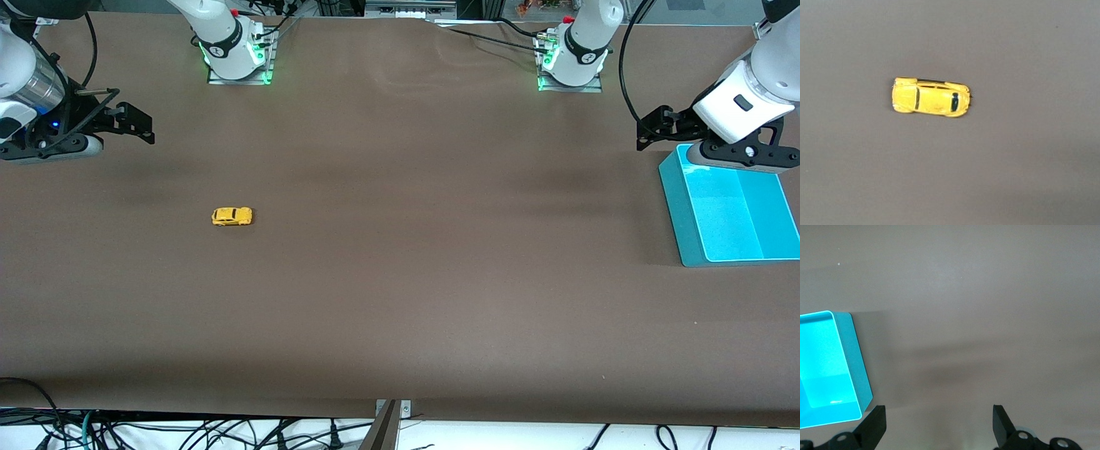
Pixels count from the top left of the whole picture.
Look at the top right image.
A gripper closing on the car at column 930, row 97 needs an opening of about 4 centimeters.
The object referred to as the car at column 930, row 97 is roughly 11 centimeters long.
